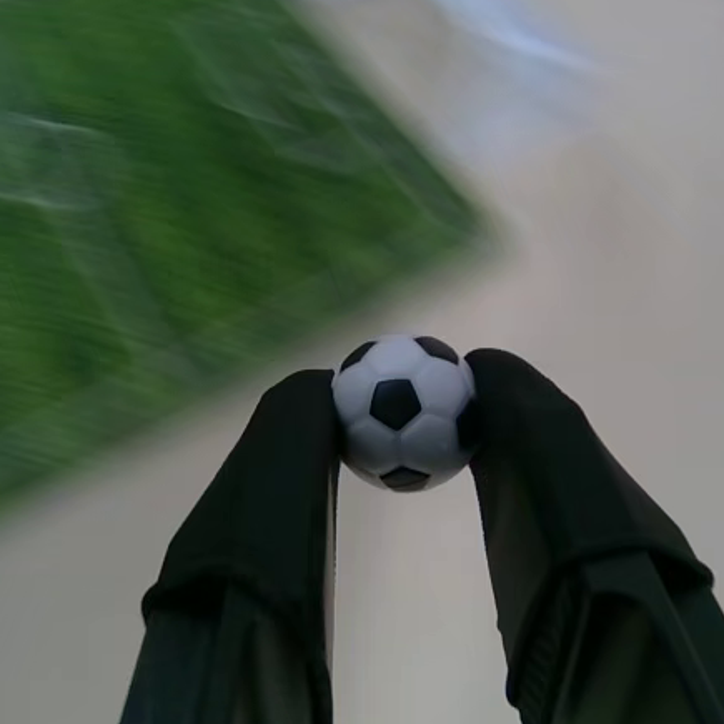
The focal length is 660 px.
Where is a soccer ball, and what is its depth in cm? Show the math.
Pixel: (403, 406)
Endpoints: (397, 337), (416, 490)
Size in the image = sqrt((416 - 397)^2 + (490 - 337)^2) = 154 px
Actual size ≈ 2.1 cm
Depth = focal length * actual size / size in the image = 660 * 2.1 / 154 = 9.0 cm
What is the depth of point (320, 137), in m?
0.234
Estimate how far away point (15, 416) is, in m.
0.155
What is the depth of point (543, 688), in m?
0.066
